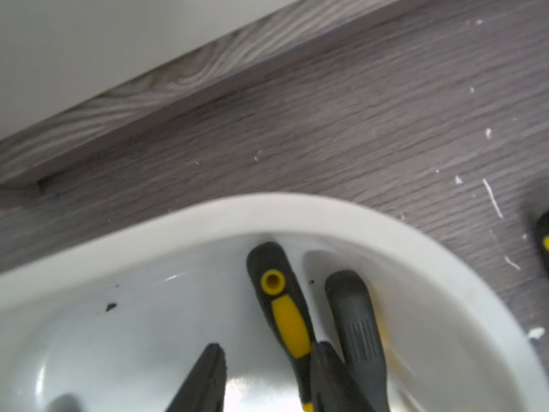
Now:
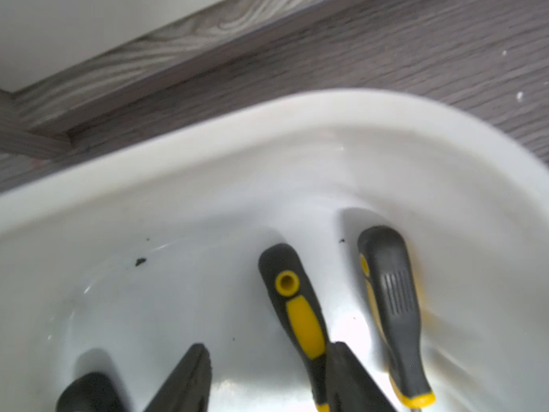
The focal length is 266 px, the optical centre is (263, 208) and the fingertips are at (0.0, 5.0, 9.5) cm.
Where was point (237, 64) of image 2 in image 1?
[204, 108]
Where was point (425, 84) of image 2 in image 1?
[392, 123]
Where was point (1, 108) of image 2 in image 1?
out of view
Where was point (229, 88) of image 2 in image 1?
[197, 132]
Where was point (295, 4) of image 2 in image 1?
[253, 57]
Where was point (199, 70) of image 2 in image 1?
[163, 119]
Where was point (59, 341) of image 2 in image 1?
[29, 391]
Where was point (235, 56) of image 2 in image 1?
[198, 104]
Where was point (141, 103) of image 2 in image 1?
[109, 150]
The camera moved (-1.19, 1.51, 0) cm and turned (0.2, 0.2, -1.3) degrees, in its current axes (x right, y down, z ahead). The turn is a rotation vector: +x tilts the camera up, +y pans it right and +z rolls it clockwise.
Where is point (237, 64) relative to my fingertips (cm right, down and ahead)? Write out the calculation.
Match in image 1: (204, 108)
Lens distortion: small
Without the rotation = (204, 108) rotated by (-0.2, -0.2, 1.3) degrees = (205, 108)
Shift in y = 108 - 64 = 44 px
Pixels from centre = 108 - 208 = -100 px
Depth = (focal length * move down - pixels from centre * move ahead) / shift = (266 * 1.51 - (-100) * 0) / 44 = (401.66 - 0) / 44 = 401.66 / 44 = 9.1 cm
Right of the camera: about -0.9 cm
Down from the camera: about -4.6 cm
Offset = (right, down, depth) - fingertips = (-0.9, -4.6, 9.1) - (0.0, 5.0, 9.5) = (-0.9, -9.6, -0.4) cm
If I closed now, would that point be between the fingertips? no
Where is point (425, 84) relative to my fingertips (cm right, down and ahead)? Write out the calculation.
Match in image 1: (392, 123)
Lens distortion: small
Without the rotation = (392, 123) rotated by (-0.2, -0.2, 1.3) degrees = (393, 127)
Shift in y = 127 - 84 = 43 px
Pixels from centre = 127 - 208 = -81 px
Depth = (focal length * move down - pixels from centre * move ahead) / shift = (266 * 1.51 - (-81) * 0) / 43 = (401.66 - 0) / 43 = 401.66 / 43 = 9.3 cm
Right of the camera: about 5.7 cm
Down from the camera: about -4.1 cm
Offset = (right, down, depth) - fingertips = (5.7, -4.1, 9.3) - (0.0, 5.0, 9.5) = (5.7, -9.1, -0.2) cm
If I closed now, would that point be between the fingertips? no
